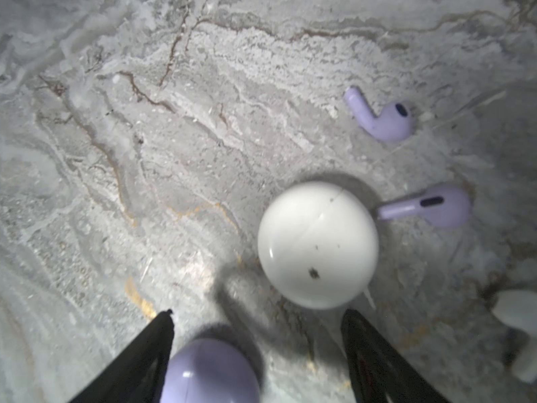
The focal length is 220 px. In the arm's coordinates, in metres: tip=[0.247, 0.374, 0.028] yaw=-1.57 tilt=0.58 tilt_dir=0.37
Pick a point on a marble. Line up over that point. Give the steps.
Marble: pixel (136, 119)
Spot straight below the gripper: (263, 306)
Error right in the picture ≈ -0.075 m
Error up in the picture ≈ 0.095 m
Picture right, in the arm's axes = (cos(yaw), sin(yaw)) = (cos(-1.57), sin(-1.57)) = (0.001, -1.000)
Picture up, in the arm's axes = (-sin(yaw), cos(yaw)) = (1.000, 0.001)
Move = error right × picture right + error up × picture up = -0.075 × (0.001, -1.000) + 0.095 × (1.000, 0.001) = (0.095, 0.075) m
New position = tip + move = (0.247, 0.374) + (0.095, 0.075) = (0.342, 0.449) m
Length of the move = √(0.095² + 0.075²) = 0.121 m
Lined up before moving (within 0.02 m)? 0.121 ≥ 0.02, so no
